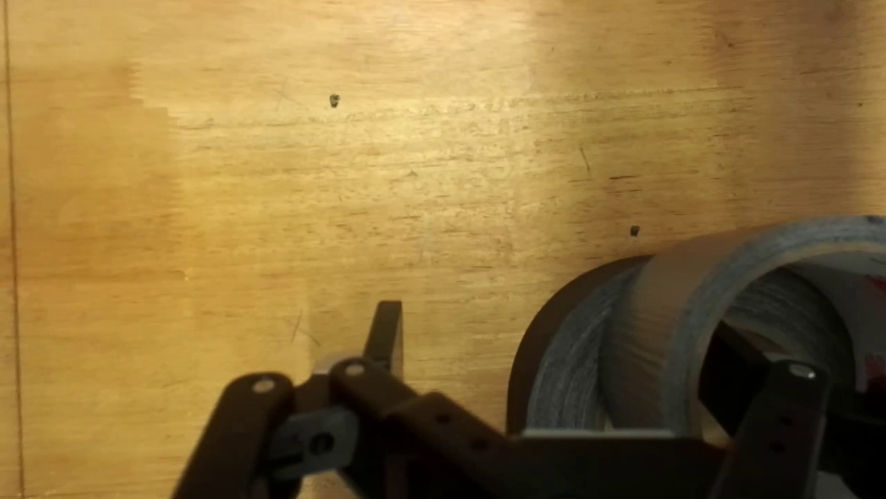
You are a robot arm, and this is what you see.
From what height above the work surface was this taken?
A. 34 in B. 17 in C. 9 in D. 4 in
C
